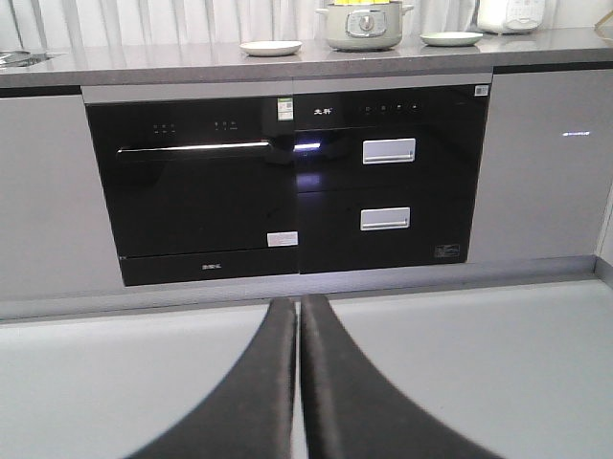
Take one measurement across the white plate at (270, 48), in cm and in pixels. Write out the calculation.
Physical size ≈ 17.4 cm
Edges: (241, 48), (299, 48)
Apparent size = 299 - 241 = 58 px
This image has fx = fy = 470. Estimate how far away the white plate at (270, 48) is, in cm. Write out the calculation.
Depth = focal length × physical size / apparent size = 470 × 17.4 / 58 = 141.0 cm
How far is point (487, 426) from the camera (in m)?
1.151
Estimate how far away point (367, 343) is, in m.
1.438
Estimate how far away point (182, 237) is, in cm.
151.8
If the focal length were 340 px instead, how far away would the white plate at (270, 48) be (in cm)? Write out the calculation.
Depth = focal length × physical size / apparent size = 340 × 17.4 / 58 = 102.0 cm
